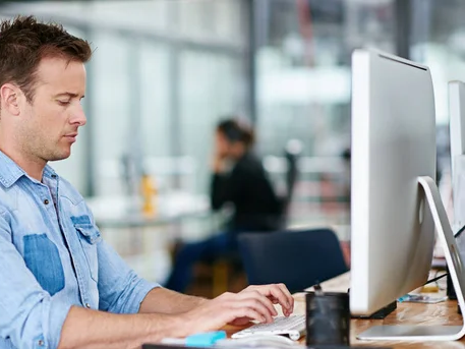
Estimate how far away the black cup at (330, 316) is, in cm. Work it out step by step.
Edges: (327, 291), (327, 346)
Actual size ≈ 9.5 cm
Size in pixels = 346 - 291 = 55 px
Focal length ≈ 1510 px
Distance from the camera = focal length * actual size / size in pixels = 1510 * 9.5 / 55 = 260.8 cm
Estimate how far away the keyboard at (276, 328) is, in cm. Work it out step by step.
Edges: (232, 334), (304, 333)
Actual size ≈ 13.5 cm
Size in pixels = sqrt((304 - 232)^2 + (334 - 333)^2) = 72 px
Distance from the camera = focal length * actual size / size in pixels = 1510 * 13.5 / 72 = 283.1 cm
